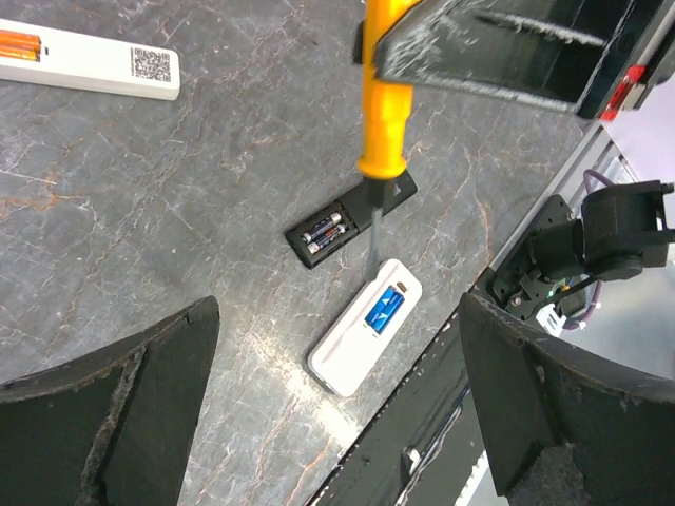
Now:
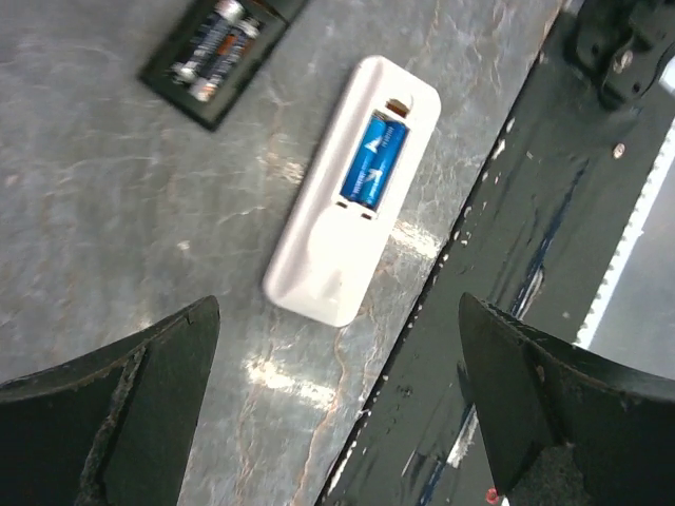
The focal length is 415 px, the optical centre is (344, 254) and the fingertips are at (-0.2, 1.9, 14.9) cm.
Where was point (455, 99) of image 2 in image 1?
[427, 293]
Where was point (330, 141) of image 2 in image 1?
[365, 291]
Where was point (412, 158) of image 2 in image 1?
[402, 315]
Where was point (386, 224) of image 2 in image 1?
[381, 346]
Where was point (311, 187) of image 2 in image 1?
[350, 310]
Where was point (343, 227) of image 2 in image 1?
[361, 338]
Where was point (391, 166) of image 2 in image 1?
[391, 315]
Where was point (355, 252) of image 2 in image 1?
[363, 354]
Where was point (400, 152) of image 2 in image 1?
[397, 309]
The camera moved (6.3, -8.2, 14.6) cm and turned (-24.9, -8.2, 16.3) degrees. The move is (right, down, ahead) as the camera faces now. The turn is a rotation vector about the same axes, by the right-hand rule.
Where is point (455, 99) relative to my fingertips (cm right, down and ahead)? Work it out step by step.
Match in image 1: (427, 293)
Lens distortion: small
Corrected for the turn = (427, 293) rotated by (24.9, 8.2, -16.3) degrees = (480, 69)
Disparity in y = 69 - 99 = -30 px
Pixels from centre = 69 - 254 = -185 px
Depth = (focal length · move down - pixels from centre · move ahead) / disparity = (415 · (-8.2) - (-185) · 14.6) / (-30) = (-3403 - (-2701)) / (-30) = -702 / (-30) = 23.4 cm
Right of the camera = (x - centre x) · depth / focal length = (455 - 344) · 23.4 / 415 = 6.3 cm
Down from the camera = (y - centre y) · depth / focal length = (99 - 254) · 23.4 / 415 = -8.7 cm
Offset = (right, down, depth) - fingertips = (6.3, -8.7, 23.4) - (-0.2, 1.9, 14.9) = (6.5, -10.6, 8.5) cm
Would closing now pinch that exact spot? no
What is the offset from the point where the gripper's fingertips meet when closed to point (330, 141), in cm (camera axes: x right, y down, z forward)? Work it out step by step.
Match in image 1: (365, 291)
Lens distortion: small
Corrected for the turn = (365, 291) rotated by (24.9, 8.2, -16.3) degrees = (412, 88)
Disparity in x = 412 - 330 = 82 px
Pixels from centre = 412 - 344 = 68 px
Depth = (focal length · move right - pixels from centre · move ahead) / disparity = (415 · 6.3 - 68 · 14.6) / 82 = (2614.5 - 992.8) / 82 = 1621.7 / 82 = 19.8 cm
Right of the camera = (x - centre x) · depth / focal length = (330 - 344) · 19.8 / 415 = -0.7 cm
Down from the camera = (y - centre y) · depth / focal length = (141 - 254) · 19.8 / 415 = -5.4 cm
Offset = (right, down, depth) - fingertips = (-0.7, -5.4, 19.8) - (-0.2, 1.9, 14.9) = (-0.5, -7.3, 4.9) cm
Would closing now pinch that exact spot? no
